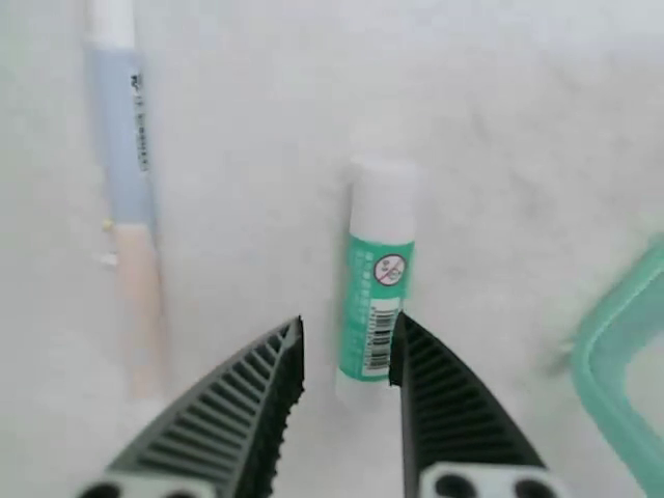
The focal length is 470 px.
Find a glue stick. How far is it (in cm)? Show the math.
Pixel: (379, 261)
Endpoints: (347, 280), (407, 285)
Span in the image = √((407 − 347)² + (285 − 280)²) = 60 px
Real span ≈ 1.9 cm
Depth = focal length × real span ÷ span in the image = 470 × 1.9 ÷ 60 = 14.9 cm
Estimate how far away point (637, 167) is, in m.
0.143
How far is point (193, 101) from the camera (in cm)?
13.9
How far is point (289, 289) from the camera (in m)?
0.158
